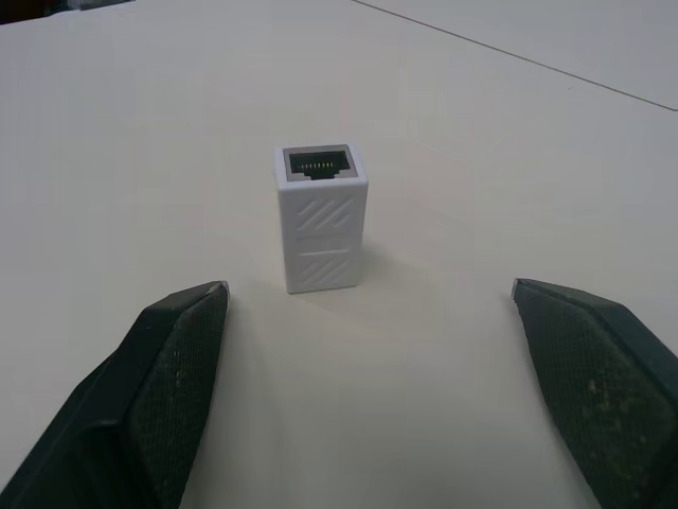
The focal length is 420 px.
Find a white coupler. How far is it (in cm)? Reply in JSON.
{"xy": [320, 217], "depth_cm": 9.3}
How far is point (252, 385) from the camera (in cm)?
9.2
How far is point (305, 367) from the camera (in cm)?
9.6
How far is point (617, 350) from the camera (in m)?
0.06
